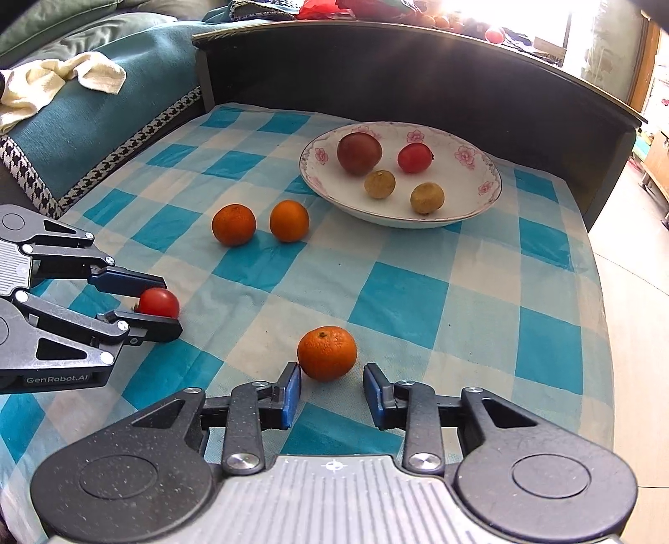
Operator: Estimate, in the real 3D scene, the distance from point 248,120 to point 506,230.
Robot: Approx. 37.2 cm
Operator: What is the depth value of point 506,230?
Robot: Approx. 24.2 cm
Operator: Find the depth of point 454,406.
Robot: Approx. 8.6 cm
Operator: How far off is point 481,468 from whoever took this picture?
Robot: Approx. 5.1 cm
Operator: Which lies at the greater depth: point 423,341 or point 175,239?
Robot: Point 175,239
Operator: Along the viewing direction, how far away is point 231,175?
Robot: Approx. 30.4 cm
